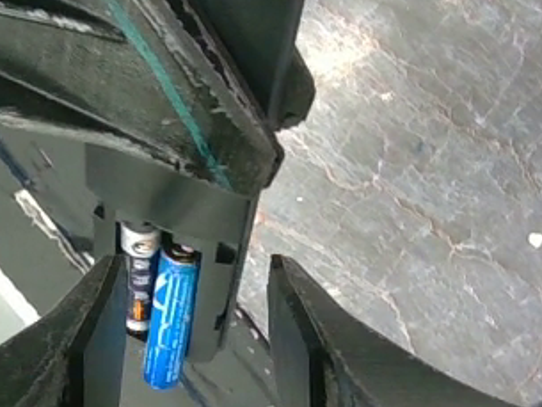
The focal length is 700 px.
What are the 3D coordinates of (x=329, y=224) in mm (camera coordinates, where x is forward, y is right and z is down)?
(347, 28, 10)

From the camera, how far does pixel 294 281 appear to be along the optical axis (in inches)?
4.86

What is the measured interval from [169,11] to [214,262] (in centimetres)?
6.8

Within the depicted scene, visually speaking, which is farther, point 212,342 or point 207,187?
point 212,342

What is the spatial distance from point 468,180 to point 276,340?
0.214 m

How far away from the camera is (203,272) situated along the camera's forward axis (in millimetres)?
160

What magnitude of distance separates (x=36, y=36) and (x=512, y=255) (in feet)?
0.909

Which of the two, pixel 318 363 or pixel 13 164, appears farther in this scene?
pixel 13 164

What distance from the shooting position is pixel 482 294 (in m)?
0.353

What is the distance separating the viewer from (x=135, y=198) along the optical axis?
0.476ft

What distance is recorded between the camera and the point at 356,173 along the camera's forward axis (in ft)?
1.085

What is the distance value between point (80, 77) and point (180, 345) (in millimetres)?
82

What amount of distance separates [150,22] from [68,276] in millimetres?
310

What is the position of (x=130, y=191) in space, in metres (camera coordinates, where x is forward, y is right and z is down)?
(0.144, -0.030, -0.003)

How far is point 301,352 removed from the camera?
0.100m

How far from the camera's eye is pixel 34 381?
3.14 inches

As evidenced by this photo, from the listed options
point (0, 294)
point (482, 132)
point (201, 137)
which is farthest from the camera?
point (0, 294)

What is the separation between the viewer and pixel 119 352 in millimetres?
129

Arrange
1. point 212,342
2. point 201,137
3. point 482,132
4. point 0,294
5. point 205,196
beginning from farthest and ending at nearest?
point 0,294 → point 482,132 → point 212,342 → point 205,196 → point 201,137

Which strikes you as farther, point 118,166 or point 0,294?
point 0,294

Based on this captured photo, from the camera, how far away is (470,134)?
312 millimetres

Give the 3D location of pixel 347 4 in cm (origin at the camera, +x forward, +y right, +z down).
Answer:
(29.2, 3.1, -8.3)

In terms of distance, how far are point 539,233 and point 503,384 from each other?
0.309 ft
